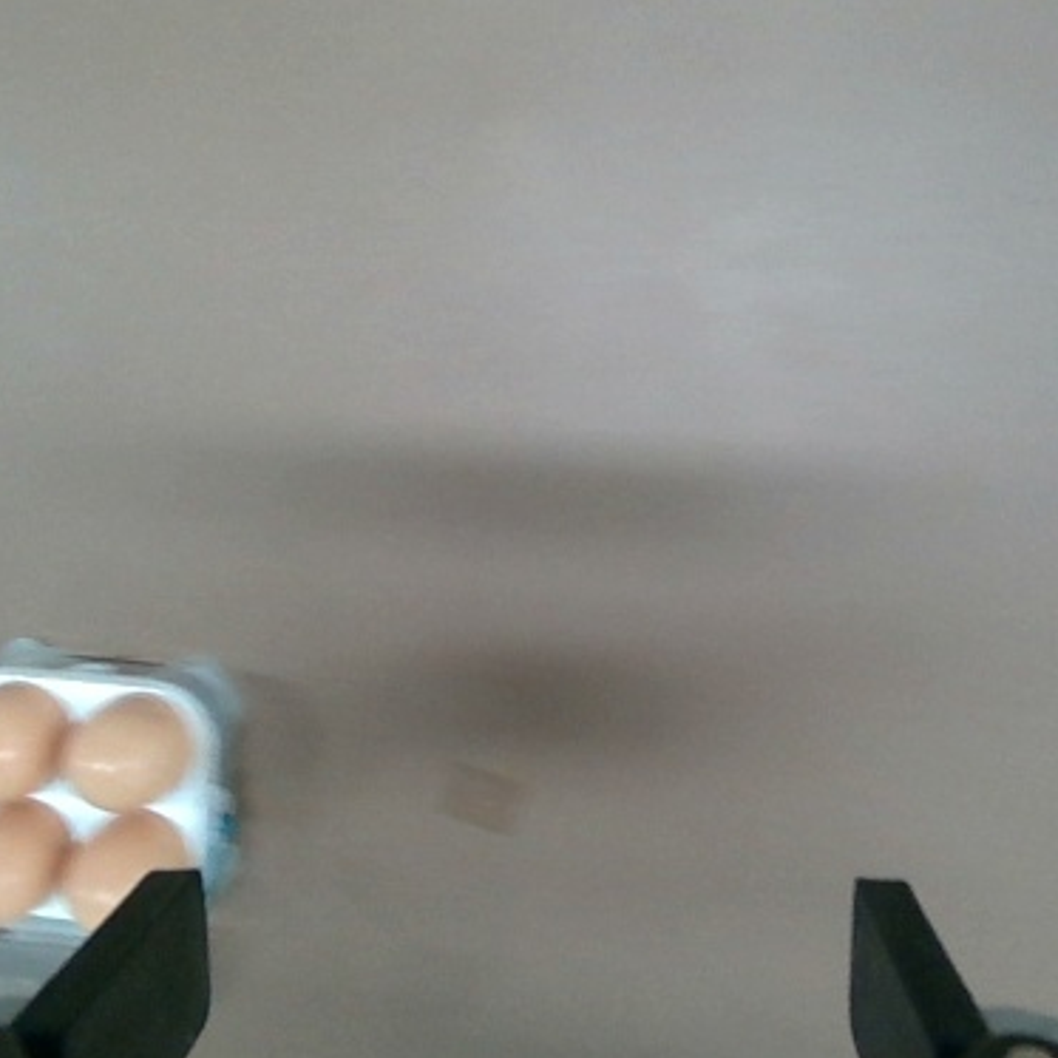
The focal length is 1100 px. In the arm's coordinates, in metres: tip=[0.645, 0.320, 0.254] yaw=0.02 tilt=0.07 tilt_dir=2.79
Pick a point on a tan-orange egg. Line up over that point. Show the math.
Tan-orange egg: at (129, 758)
Going straight down, the gripper lands at: (618, 595)
Offset right in the picture: about -0.174 m
Offset up in the picture: about -0.052 m
Picture right, in the arm's axes = (cos(yaw), sin(yaw)) = (cos(0.02), sin(0.02)) = (1.000, 0.020)
Picture up, in the arm's axes = (-sin(yaw), cos(yaw)) = (-0.020, 1.000)
Move = offset right * picture right + offset up * picture up = -0.174 * (1.000, 0.020) + (-0.052) * (-0.020, 1.000) = (-0.173, -0.055) m
Goal = tip + move = (0.645, 0.320) + (-0.173, -0.055) = (0.472, 0.265) m
Length of the move = sqrt((-0.173)^2 + (-0.055)^2) = 0.182 m
Lined up already (within 0.02 m)? 0.182 >= 0.02, so no
